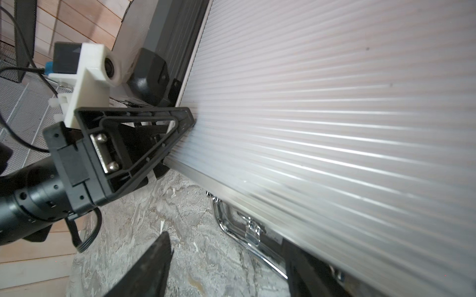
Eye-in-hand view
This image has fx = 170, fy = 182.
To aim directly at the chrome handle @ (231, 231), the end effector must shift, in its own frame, down.
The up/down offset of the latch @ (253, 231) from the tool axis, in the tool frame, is 0.044 m down.
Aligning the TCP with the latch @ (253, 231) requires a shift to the right.
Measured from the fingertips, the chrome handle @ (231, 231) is 0.078 m away.
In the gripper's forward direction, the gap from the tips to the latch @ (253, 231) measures 0.041 m.
